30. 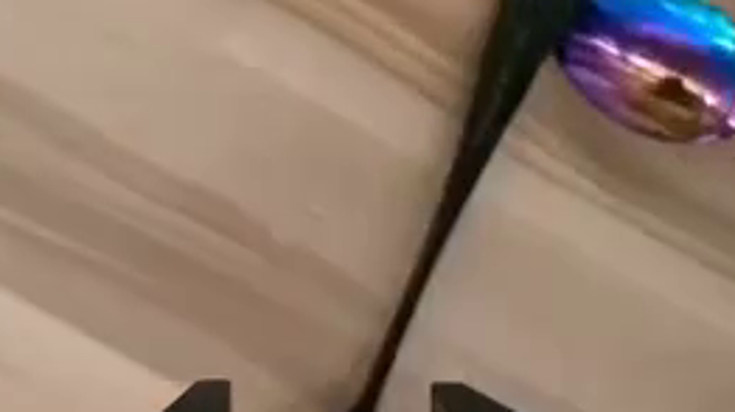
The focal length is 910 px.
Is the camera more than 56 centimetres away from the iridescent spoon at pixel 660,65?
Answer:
Nope.
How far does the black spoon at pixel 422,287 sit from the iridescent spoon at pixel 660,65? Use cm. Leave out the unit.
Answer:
8.1
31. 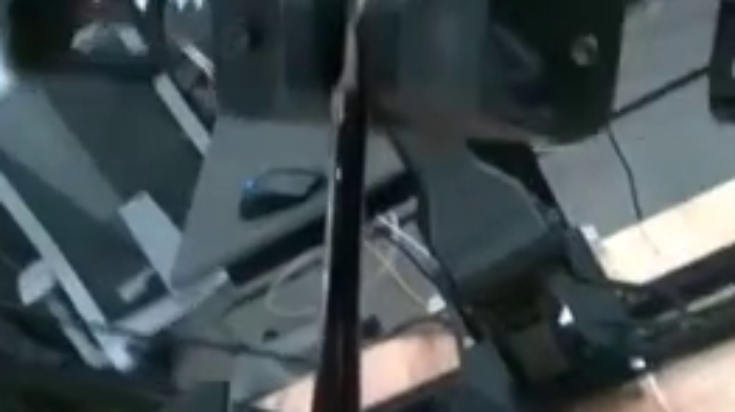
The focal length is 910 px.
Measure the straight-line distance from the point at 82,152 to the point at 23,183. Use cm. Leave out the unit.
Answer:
14.7
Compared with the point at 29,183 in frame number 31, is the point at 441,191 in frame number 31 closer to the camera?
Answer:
Yep.
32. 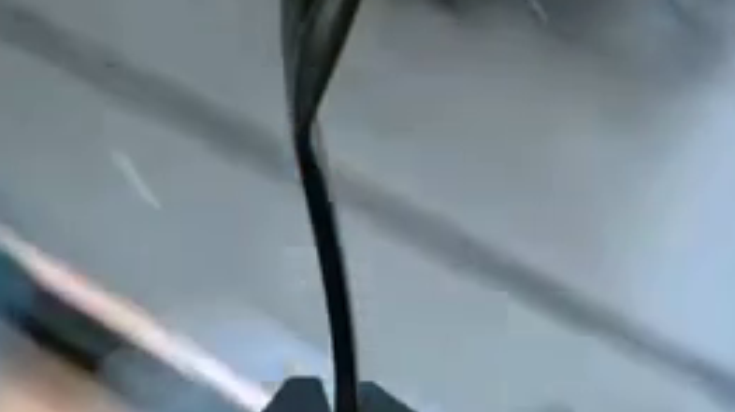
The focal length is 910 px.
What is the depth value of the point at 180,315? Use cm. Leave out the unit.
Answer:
157.3
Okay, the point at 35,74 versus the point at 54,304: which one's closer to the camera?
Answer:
point at 54,304
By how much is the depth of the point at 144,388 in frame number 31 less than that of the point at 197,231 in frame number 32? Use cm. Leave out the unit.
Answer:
112.1
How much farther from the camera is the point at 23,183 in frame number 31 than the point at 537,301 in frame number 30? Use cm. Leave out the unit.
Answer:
170.0
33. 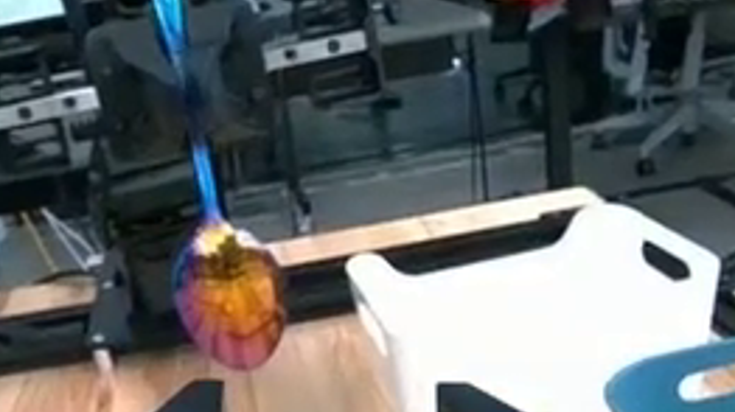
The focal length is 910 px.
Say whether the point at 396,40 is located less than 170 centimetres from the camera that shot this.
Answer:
Yep.
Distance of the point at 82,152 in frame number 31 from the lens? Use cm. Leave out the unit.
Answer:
199.1
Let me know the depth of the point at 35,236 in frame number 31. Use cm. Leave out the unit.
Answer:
198.1
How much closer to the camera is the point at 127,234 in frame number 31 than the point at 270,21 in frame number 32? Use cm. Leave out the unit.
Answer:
44.3
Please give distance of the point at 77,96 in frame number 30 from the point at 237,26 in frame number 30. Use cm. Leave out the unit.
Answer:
4.7
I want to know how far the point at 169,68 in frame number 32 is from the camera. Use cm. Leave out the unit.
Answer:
218.8
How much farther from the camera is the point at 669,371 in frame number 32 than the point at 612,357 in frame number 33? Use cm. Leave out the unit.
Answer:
128.0
